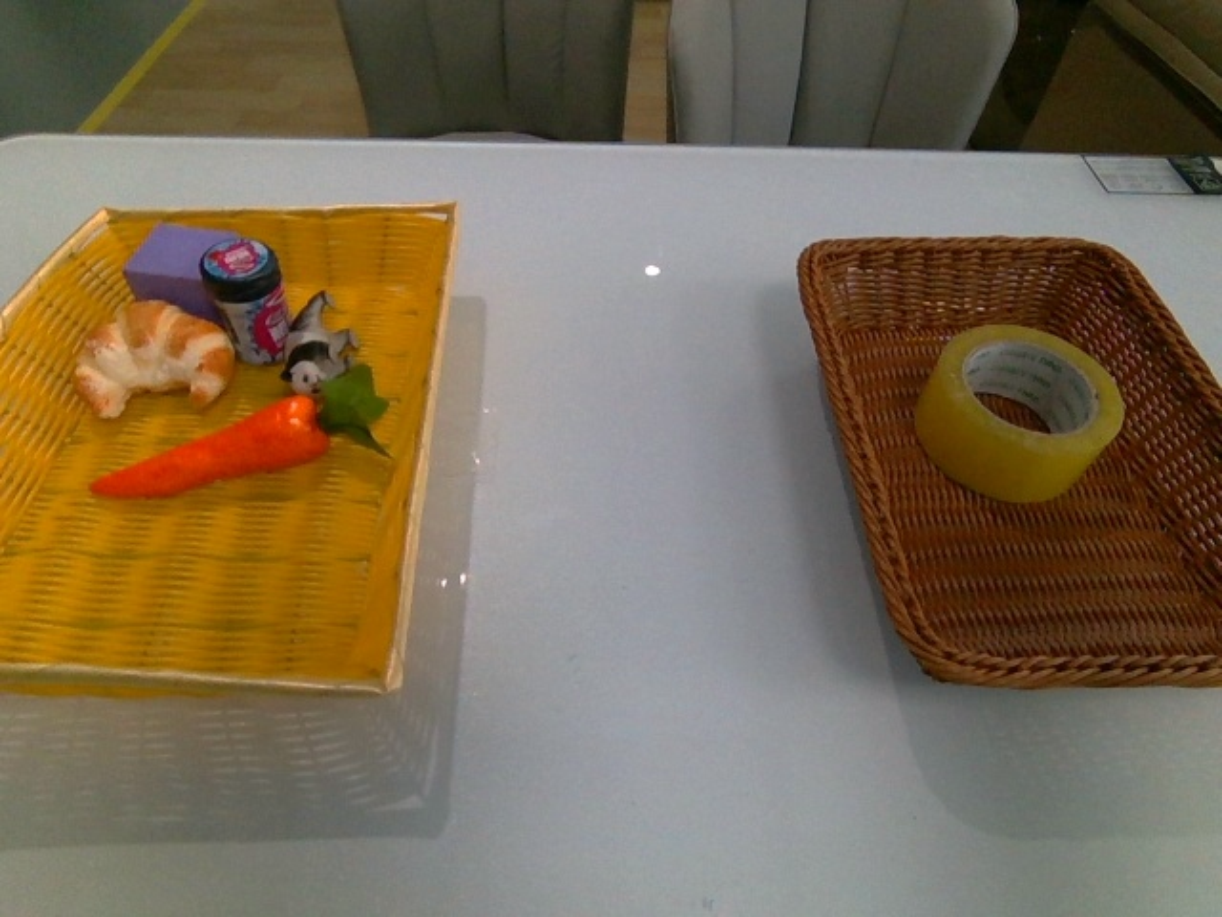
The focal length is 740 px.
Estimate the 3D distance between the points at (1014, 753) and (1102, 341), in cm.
32.5
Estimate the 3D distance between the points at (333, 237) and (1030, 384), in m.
0.542
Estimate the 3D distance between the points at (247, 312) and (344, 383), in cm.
8.5
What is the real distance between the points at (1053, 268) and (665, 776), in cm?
48.3
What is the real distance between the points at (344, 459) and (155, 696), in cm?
17.4
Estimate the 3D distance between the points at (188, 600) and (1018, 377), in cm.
56.9
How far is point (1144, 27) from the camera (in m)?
1.304
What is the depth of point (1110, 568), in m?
0.448
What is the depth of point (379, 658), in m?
0.363
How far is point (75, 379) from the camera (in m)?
0.512
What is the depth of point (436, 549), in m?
0.465
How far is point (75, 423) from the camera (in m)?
0.518
